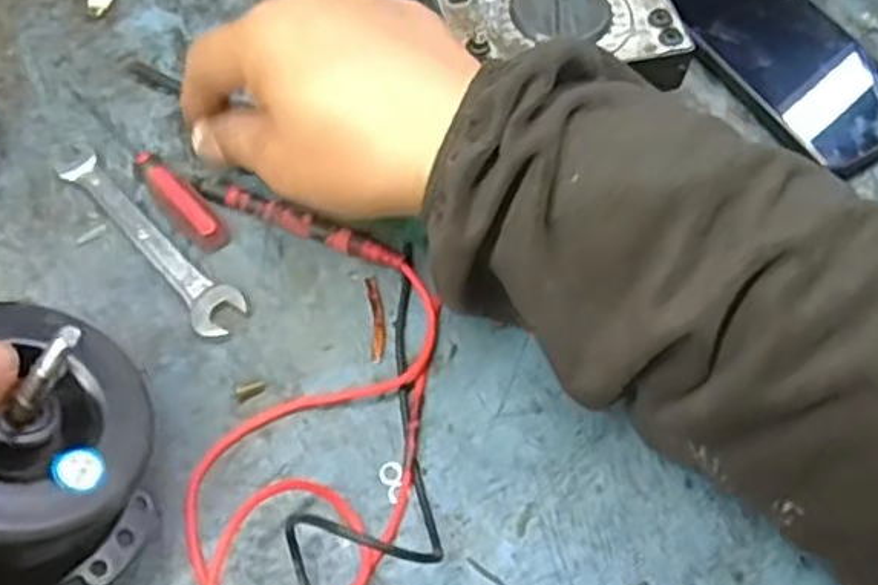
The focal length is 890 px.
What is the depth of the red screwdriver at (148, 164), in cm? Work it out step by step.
Edge pixels: (72, 85), (211, 251)
Actual size across the view: about 9.5 cm
Apparent size = sqrt((211 - 72)^2 + (251 - 85)^2) = 217 px
Distance = focal length * actual size / apparent size = 890 * 9.5 / 217 = 39.0 cm
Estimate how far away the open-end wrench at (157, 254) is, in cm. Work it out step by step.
Edge pixels: (60, 170), (228, 336)
Actual size across the view: about 9.9 cm
Apparent size = sqrt((228 - 60)^2 + (336 - 170)^2) = 236 px
Distance = focal length * actual size / apparent size = 890 * 9.9 / 236 = 37.3 cm
